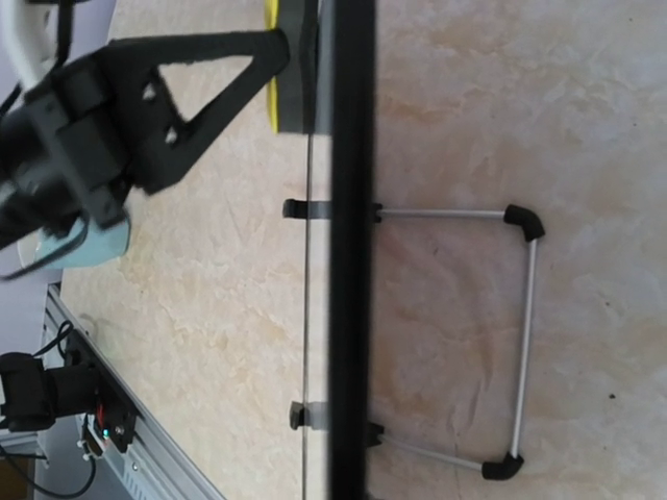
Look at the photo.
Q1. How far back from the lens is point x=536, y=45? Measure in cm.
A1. 28.0

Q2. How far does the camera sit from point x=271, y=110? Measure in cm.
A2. 24.4

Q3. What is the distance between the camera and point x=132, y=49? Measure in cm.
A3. 20.3

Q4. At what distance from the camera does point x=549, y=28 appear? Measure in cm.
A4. 27.4

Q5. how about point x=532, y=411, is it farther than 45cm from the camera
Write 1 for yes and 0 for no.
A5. 0

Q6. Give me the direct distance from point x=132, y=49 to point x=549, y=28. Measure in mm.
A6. 222

